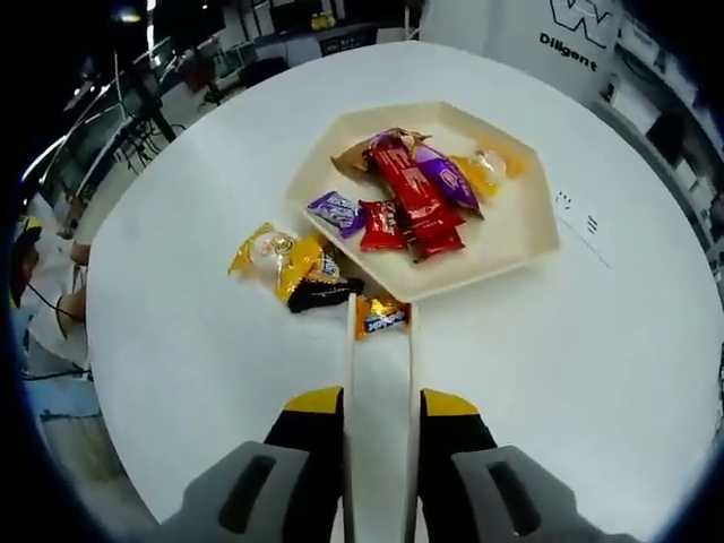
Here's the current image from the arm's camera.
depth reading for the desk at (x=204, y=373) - 13.8 cm.
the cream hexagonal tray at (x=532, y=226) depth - 15.2 cm.
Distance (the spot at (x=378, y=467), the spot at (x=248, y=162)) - 31.8 cm.
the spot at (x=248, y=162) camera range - 22.6 cm.
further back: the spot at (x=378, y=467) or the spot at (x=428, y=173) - The spot at (x=428, y=173).
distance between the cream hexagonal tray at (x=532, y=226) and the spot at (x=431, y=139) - 13.1 cm.
